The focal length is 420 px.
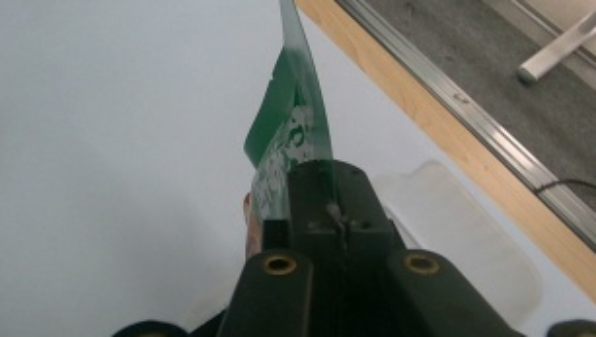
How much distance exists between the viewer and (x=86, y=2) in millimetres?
454

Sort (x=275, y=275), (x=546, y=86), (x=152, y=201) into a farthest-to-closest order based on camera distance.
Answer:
(x=546, y=86) > (x=152, y=201) > (x=275, y=275)

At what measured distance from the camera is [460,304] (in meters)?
0.062

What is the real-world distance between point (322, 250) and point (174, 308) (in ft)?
0.974

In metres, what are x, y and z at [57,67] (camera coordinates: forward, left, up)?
(0.416, 0.242, 0.102)

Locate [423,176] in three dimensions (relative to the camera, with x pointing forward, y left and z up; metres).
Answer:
(0.347, -0.102, -0.006)

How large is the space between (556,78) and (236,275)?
1.453 m

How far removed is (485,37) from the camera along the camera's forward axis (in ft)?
4.741

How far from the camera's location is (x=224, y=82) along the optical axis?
442mm

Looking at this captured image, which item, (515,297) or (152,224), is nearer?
(515,297)

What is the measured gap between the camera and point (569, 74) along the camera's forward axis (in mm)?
1446

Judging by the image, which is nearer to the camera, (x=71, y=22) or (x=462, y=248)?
(x=462, y=248)

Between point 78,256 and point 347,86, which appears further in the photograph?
point 347,86

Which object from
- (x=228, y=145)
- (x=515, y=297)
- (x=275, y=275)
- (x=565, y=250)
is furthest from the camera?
(x=565, y=250)

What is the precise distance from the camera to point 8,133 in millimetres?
380

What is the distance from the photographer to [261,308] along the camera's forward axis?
0.203 feet

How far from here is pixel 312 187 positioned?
106mm

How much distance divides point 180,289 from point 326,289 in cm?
29.5

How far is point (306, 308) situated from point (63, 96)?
0.422 metres

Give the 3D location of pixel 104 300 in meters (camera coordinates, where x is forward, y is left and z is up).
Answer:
(0.336, 0.157, -0.107)

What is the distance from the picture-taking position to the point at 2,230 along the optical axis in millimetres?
344

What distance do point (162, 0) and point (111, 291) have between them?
0.319m

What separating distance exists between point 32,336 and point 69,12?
0.326 m
